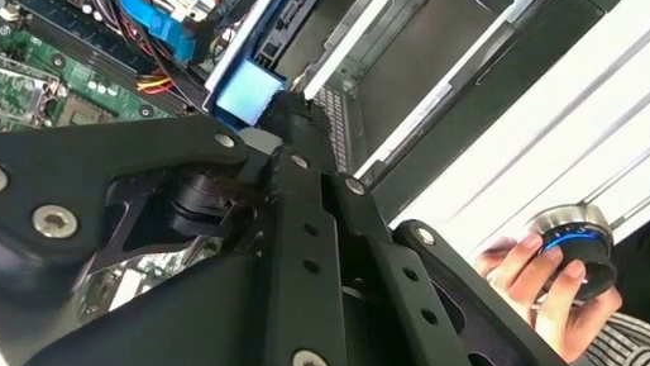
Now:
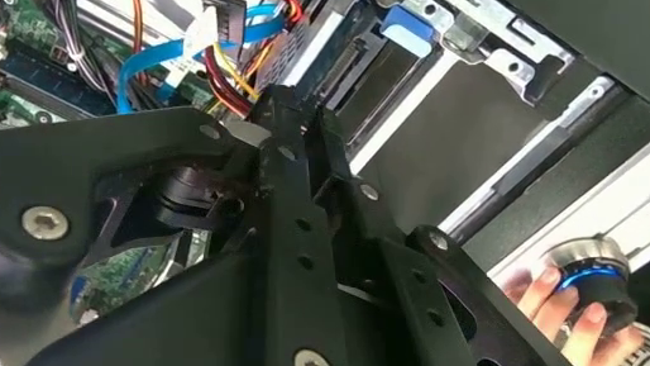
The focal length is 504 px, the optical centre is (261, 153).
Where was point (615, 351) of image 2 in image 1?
[595, 313]
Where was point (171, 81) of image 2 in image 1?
[176, 16]
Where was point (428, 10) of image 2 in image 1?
out of view
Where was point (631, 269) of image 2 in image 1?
[614, 237]
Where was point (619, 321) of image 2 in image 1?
[598, 287]
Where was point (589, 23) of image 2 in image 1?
out of view
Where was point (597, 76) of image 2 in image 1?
out of view
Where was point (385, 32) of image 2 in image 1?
out of view
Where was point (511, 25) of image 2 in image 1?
out of view
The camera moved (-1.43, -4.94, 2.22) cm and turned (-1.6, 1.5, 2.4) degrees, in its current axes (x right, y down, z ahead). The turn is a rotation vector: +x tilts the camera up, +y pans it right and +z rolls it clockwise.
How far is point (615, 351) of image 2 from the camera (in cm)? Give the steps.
Match in image 1: (595, 313)
Lens distortion: small
Without the rotation = (595, 313) rotated by (1.6, -1.5, -2.4) degrees = (580, 282)
Parallax in y = 282 − 351 = -69 px
Pixels from centre = 282 − 153 = 129 px
Depth = (focal length × move down − pixels from centre × move ahead) ÷ parallax = (504 × (-4.94) − 129 × 2.22) ÷ (-69) = (-2489.76 − 286.38) ÷ (-69) = -2776.14 ÷ (-69) = 40.2 cm
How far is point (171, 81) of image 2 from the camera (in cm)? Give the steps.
Match in image 1: (176, 16)
Lens distortion: small
Without the rotation = (176, 16) rotated by (1.6, -1.5, -2.4) degrees = (156, 4)
Parallax in y = 4 − 81 = -77 px
Pixels from centre = 4 − 153 = -149 px
Depth = (focal length × move down − pixels from centre × move ahead) ÷ parallax = (504 × (-4.94) − (-149) × 2.22) ÷ (-77) = (-2489.76 − (-330.78)) ÷ (-77) = -2158.98 ÷ (-77) = 28.0 cm
